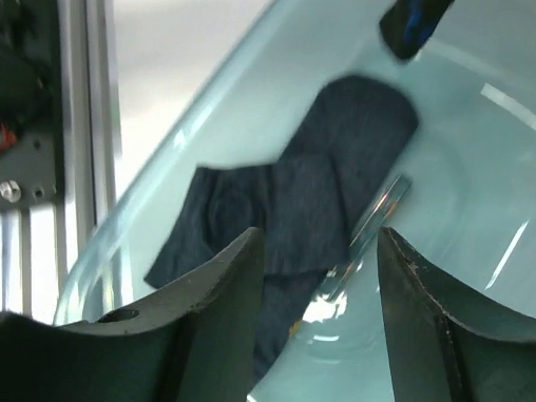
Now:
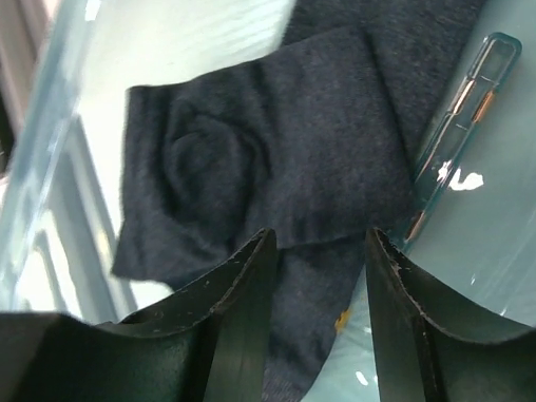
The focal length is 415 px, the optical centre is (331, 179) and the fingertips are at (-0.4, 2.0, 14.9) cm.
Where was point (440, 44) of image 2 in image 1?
[372, 174]
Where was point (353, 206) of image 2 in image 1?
[314, 254]
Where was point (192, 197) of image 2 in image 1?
[219, 235]
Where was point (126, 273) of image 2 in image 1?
[159, 280]
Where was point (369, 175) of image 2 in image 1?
[326, 238]
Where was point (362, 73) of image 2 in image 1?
[328, 181]
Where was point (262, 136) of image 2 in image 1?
[264, 207]
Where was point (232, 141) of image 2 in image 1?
[248, 206]
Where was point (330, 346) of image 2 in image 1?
[283, 346]
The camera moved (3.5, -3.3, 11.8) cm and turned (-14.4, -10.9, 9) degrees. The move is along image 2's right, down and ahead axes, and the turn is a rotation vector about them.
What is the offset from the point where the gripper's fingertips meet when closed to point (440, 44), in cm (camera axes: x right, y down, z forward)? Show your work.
Match in image 1: (372, 174)
Lens distortion: small
Corrected for the turn = (372, 174) rotated by (14.4, 10.9, -9) degrees = (448, 51)
Shift in x = 448 - 440 = 8 px, too small to triangulate
Estimated depth ≈ 15.9 cm
Right of the camera = (x - centre x) × depth / focal length = (440 - 331) × 15.9 / 415 = 4.2 cm
Down from the camera = (y - centre y) × depth / focal length = (44 - 179) × 15.9 / 415 = -5.2 cm
Offset = (right, down, depth) - fingertips = (4.2, -5.2, 15.9) - (-0.4, 2.0, 14.9) = (4.6, -7.2, 1.0) cm
Between the fingers? no
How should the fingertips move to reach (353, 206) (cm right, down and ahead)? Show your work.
Match in image 1: (314, 254)
Lens distortion: small
Corrected for the turn = (314, 254) rotated by (14.4, 10.9, -9) degrees = (397, 145)
Shift in y = 145 - 206 = -61 px
Pixels from centre = 145 - 179 = -34 px
Depth = (focal length × move down - pixels from centre × move ahead) / shift = (415 × (-3.3) - (-34) × 11.8) / (-61) = (-1369.5 - (-401.2)) / (-61) = -968.3 / (-61) = 15.9 cm
Right of the camera = (x - centre x) × depth / focal length = (353 - 331) × 15.9 / 415 = 0.8 cm
Down from the camera = (y - centre y) × depth / focal length = (206 - 179) × 15.9 / 415 = 1.0 cm
Offset = (right, down, depth) - fingertips = (0.8, 1.0, 15.9) - (-0.4, 2.0, 14.9) = (1.2, -1.0, 1.0) cm
Between the fingers? maybe
